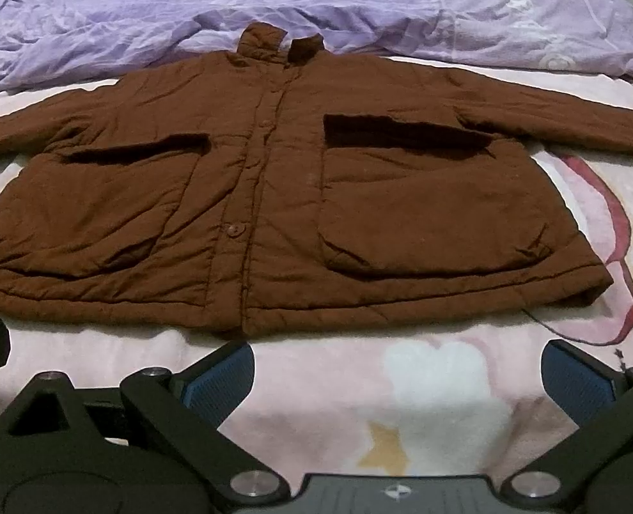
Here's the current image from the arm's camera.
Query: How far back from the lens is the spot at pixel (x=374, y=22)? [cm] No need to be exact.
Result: About 77 centimeters
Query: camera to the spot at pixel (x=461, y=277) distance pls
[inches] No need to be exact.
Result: About 13 inches
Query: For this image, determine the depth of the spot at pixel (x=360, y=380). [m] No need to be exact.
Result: About 0.29 meters
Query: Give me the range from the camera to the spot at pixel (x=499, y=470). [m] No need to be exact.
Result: About 0.26 meters
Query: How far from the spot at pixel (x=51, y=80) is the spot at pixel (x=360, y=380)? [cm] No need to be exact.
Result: About 80 centimeters
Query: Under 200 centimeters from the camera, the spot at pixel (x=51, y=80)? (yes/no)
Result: Yes
